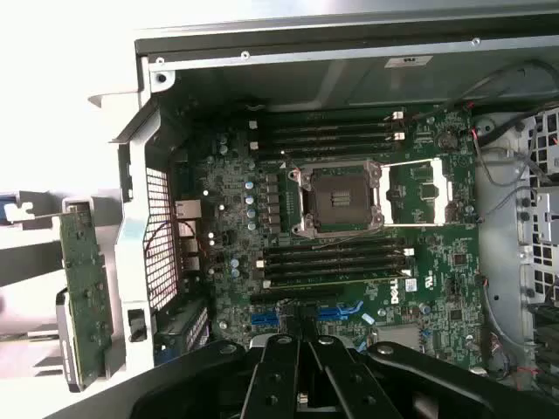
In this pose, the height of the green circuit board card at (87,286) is 7.6 cm.
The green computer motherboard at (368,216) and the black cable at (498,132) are 17.6 cm apart.
